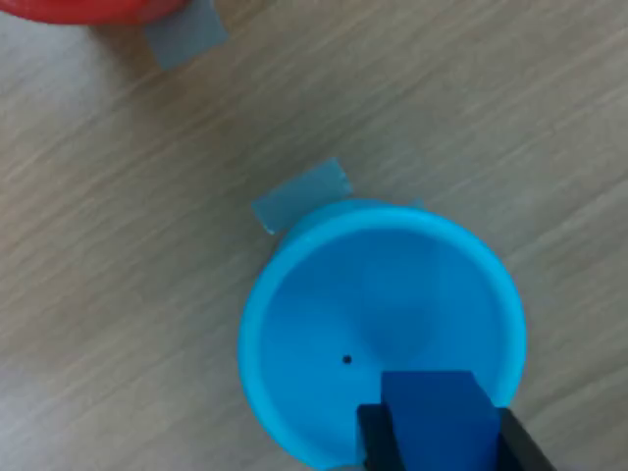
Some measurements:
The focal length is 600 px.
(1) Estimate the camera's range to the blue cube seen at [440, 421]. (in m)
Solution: about 0.143 meters
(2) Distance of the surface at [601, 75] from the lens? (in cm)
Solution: about 26.5 centimeters
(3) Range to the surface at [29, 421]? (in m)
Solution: about 0.286 meters
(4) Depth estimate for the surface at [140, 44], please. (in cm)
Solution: about 25.1 centimeters
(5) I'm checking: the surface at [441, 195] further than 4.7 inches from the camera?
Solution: yes
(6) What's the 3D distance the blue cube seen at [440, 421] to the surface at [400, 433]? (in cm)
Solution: about 1.0 centimeters
